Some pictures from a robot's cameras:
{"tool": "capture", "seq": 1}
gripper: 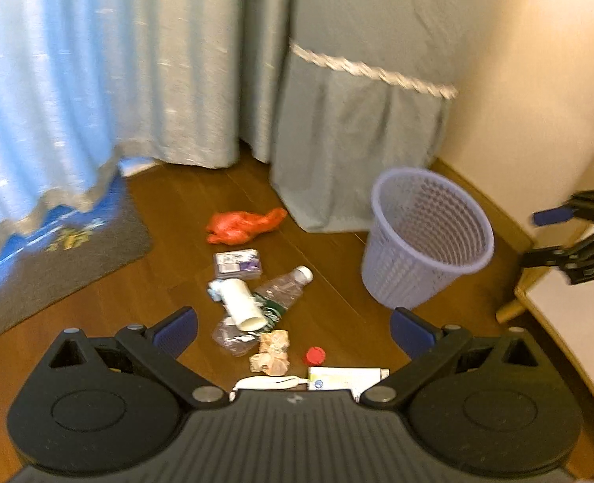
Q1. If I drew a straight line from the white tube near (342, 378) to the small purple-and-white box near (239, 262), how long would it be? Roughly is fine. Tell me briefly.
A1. 0.30 metres or so.

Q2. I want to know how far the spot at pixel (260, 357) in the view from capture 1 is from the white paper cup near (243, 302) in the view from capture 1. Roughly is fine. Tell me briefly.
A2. roughly 0.10 metres

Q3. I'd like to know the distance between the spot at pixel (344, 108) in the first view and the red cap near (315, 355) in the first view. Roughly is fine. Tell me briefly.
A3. approx 0.45 metres

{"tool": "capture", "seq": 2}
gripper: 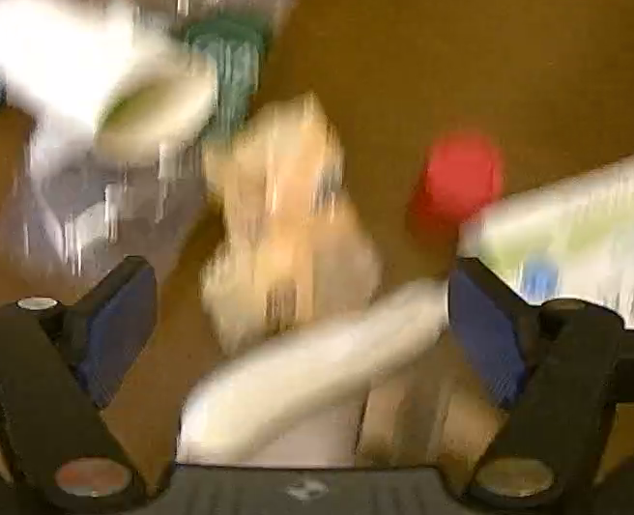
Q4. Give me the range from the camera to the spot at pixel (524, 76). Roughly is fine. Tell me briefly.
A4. Around 0.33 metres.

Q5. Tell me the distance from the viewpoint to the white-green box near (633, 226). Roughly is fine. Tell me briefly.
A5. Depth: 0.26 metres.

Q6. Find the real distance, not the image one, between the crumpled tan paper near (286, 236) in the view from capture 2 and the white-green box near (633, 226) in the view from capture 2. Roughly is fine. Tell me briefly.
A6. ~0.13 metres

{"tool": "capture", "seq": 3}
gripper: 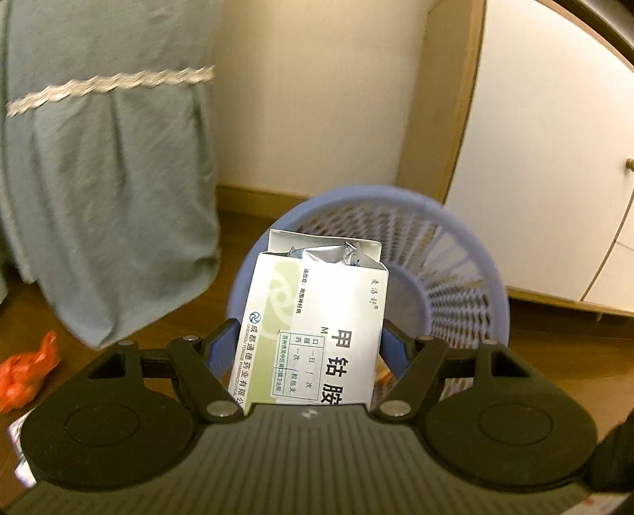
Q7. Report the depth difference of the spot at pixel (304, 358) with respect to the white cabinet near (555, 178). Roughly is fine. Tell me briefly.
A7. I'd say -0.23 metres.

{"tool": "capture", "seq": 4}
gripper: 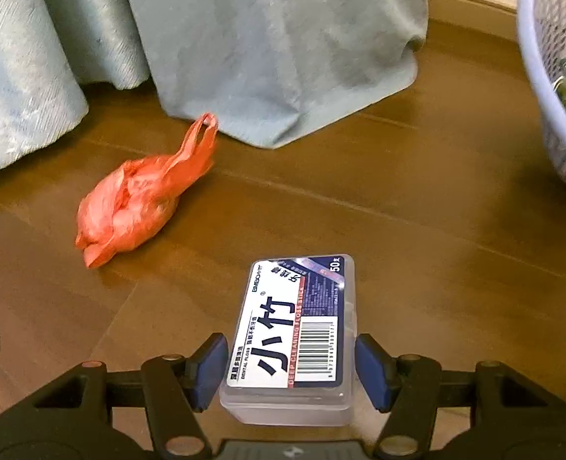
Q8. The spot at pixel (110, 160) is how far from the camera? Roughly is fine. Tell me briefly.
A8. Close to 0.40 metres.

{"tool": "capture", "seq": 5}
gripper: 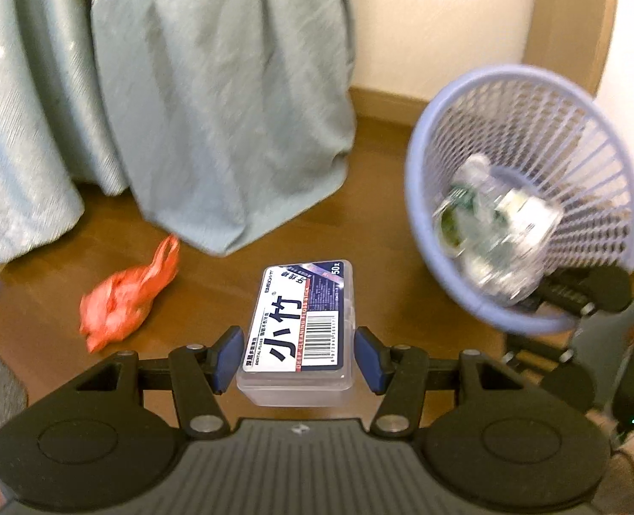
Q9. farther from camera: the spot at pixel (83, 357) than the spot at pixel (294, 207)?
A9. No.

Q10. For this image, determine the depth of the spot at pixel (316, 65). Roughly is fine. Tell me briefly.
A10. It's about 0.35 metres away.

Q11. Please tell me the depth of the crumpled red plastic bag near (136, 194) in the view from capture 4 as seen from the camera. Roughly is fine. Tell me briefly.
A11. Approximately 0.28 metres.

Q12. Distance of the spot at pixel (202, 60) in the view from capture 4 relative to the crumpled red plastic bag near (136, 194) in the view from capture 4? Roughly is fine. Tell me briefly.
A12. The distance is about 0.18 metres.

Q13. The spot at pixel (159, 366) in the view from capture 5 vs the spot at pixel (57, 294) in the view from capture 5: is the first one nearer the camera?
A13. Yes.

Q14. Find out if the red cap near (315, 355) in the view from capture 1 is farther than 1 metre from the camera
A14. No.

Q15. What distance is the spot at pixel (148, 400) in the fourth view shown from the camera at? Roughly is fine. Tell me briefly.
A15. Somewhere near 0.07 metres.

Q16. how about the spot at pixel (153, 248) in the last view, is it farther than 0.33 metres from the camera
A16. Yes.

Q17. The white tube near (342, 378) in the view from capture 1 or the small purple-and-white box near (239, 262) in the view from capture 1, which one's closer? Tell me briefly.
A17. Closer: the white tube

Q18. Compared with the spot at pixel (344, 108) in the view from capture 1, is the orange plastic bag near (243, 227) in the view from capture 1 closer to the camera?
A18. No.

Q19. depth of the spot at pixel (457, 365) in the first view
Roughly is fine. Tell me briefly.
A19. Maybe 0.08 metres.

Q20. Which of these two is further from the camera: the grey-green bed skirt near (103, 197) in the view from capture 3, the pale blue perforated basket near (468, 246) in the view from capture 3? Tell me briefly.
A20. That would be the grey-green bed skirt.

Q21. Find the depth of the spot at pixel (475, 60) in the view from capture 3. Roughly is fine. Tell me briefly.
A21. Approximately 0.29 metres.

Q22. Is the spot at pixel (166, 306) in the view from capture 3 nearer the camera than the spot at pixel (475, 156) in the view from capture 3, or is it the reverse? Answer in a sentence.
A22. The spot at pixel (475, 156) in the view from capture 3 is in front.

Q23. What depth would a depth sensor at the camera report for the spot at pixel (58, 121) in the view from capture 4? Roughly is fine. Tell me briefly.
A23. Roughly 0.40 metres from the viewpoint.

